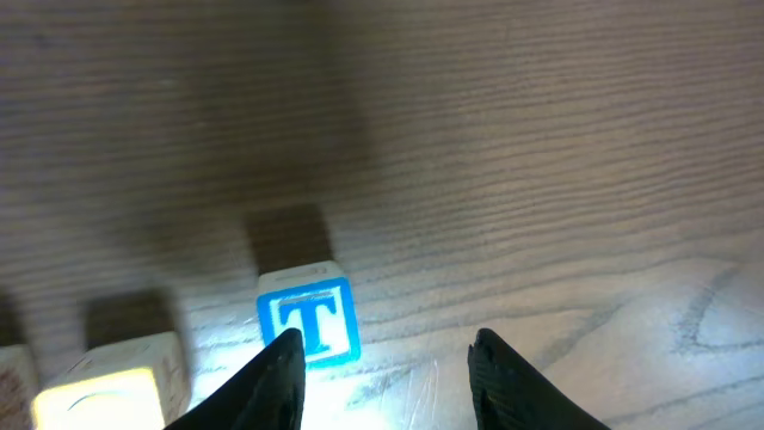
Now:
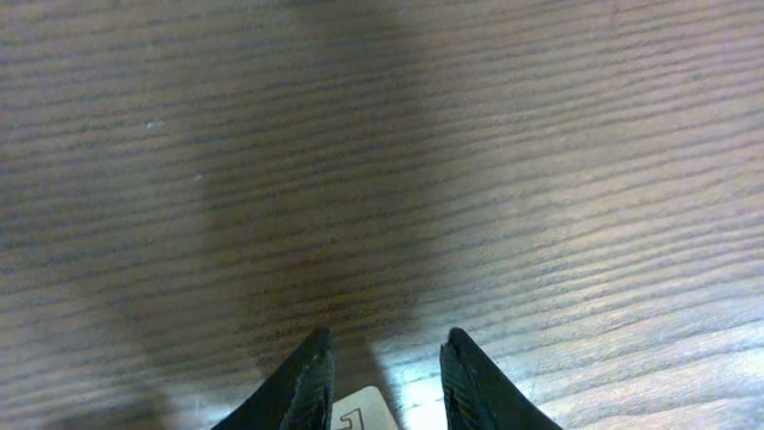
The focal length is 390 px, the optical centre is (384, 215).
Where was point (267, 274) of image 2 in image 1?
[250, 200]
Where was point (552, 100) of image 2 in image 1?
[462, 89]
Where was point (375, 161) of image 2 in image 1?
[333, 123]
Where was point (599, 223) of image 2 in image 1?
[492, 179]
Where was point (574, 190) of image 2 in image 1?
[475, 154]
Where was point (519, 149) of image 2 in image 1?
[438, 122]
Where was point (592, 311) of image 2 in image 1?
[485, 242]
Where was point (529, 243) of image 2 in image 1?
[442, 190]
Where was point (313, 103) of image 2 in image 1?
[289, 76]
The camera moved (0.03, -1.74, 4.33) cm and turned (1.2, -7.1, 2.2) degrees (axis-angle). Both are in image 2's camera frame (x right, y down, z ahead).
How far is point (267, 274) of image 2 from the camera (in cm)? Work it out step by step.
Same point in image 1: (250, 200)
Lens distortion: small
Without the rotation = (250, 200) rotated by (-1.2, 7.1, -2.2) degrees = (302, 213)
Parallax in y = 213 − 274 = -61 px
Pixels from centre = 213 − 215 = -2 px
Depth = (focal length × move down − pixels from centre × move ahead) ÷ parallax = (390 × (-1.74) − (-2) × 4.33) ÷ (-61) = (-678.6 − (-8.66)) ÷ (-61) = -669.94 ÷ (-61) = 11.0 cm
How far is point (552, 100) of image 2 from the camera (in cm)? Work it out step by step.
Same point in image 1: (462, 89)
Lens distortion: small
Without the rotation = (462, 89) rotated by (-1.2, 7.1, -2.2) degrees = (508, 90)
Parallax in x = 508 − 552 = -44 px
Pixels from centre = 508 − 384 = 124 px
Depth = (focal length × move right − pixels from centre × move ahead) ÷ parallax = (390 × 0.03 − 124 × 4.33) ÷ (-44) = (11.7 − 536.92) ÷ (-44) = -525.22 ÷ (-44) = 11.9 cm
